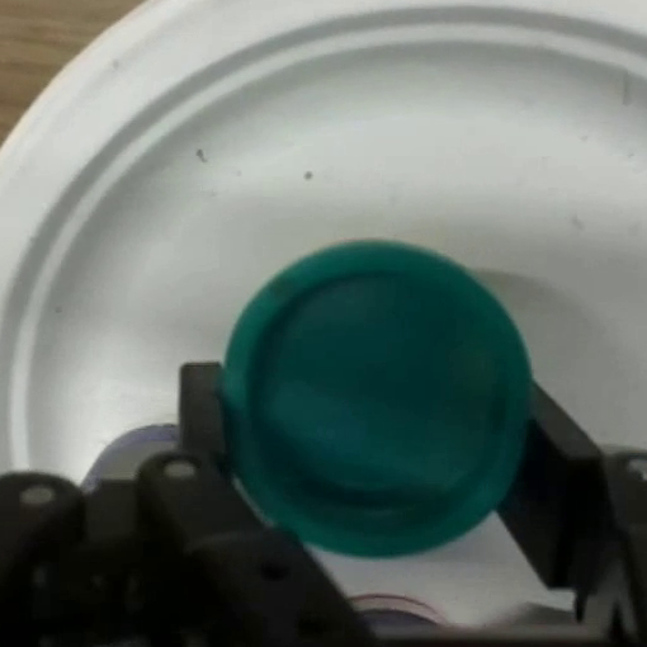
Input: From where the camera stands, is the teal-lidded green tub or the white plate closer?
Output: Of the two, the teal-lidded green tub and the white plate, the one nearest the camera is the teal-lidded green tub.
Input: What width must the gripper clear to close on the teal-lidded green tub? A rough figure will do.
Output: Width-wise, the teal-lidded green tub comes in at 0.05 m.
